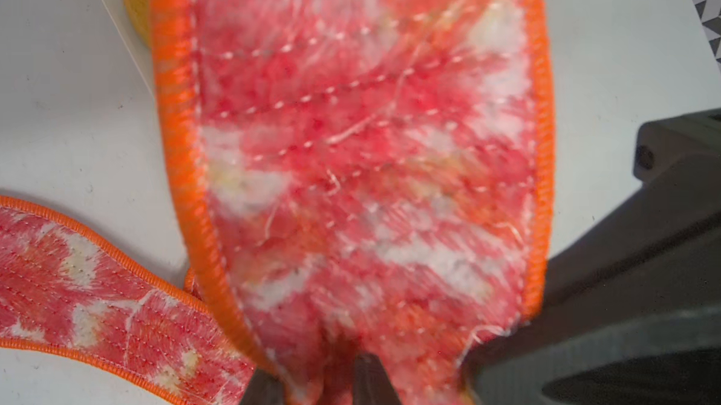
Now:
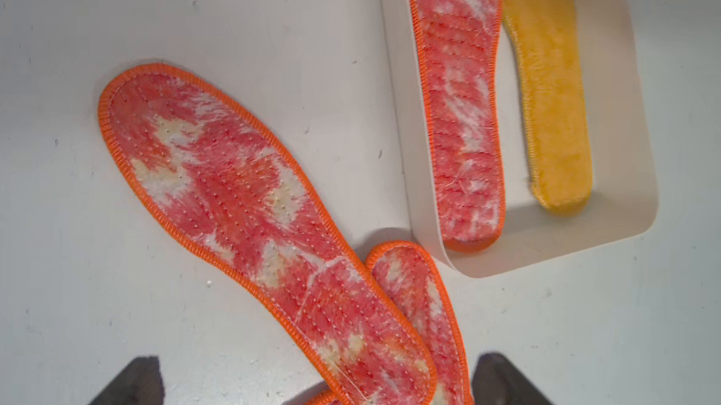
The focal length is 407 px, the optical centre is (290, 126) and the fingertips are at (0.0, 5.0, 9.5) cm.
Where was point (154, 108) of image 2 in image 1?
out of view
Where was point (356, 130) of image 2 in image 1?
[144, 166]
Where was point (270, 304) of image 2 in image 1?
[94, 361]
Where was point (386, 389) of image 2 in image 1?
[228, 386]
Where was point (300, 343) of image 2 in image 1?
[136, 380]
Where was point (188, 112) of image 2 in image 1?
out of view
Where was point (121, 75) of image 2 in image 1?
out of view
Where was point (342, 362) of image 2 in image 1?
[181, 381]
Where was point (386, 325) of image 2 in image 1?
[213, 331]
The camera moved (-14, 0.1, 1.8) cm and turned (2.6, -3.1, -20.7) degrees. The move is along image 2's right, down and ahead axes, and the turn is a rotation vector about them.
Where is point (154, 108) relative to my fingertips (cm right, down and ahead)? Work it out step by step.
In image 1: out of view, so can't triangulate
Depth by eye ≈ 23.1 cm
Right of the camera = (x - centre x) * depth / focal length = (154 - 290) * 23.1 / 407 = -7.7 cm
Down from the camera = (y - centre y) * depth / focal length = (108 - 126) * 23.1 / 407 = -1.0 cm
From the fingertips = (right, down, depth) - fingertips = (-7.7, -1.0, 23.1) - (0.0, 5.0, 9.5) = (-7.7, -6.0, 13.6) cm
Between the fingers? no
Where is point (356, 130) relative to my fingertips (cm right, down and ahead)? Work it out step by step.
In image 1: (144, 166)
Lens distortion: small
Corrected for the turn = (144, 166) rotated by (-2.6, 3.1, 20.7) degrees = (160, 134)
Shift in x = 160 - 356 = -196 px
Pixels from centre = 160 - 290 = -130 px
Depth = (focal length * move right - pixels from centre * move ahead) / shift = (407 * (-14) - (-130) * 1.8) / (-196) = (-5698 - (-234)) / (-196) = -5464 / (-196) = 27.9 cm
Right of the camera = (x - centre x) * depth / focal length = (356 - 290) * 27.9 / 407 = 4.5 cm
Down from the camera = (y - centre y) * depth / focal length = (130 - 126) * 27.9 / 407 = 0.3 cm
From the fingertips = (right, down, depth) - fingertips = (4.5, 0.3, 27.9) - (0.0, 5.0, 9.5) = (4.5, -4.7, 18.4) cm
Between the fingers? no
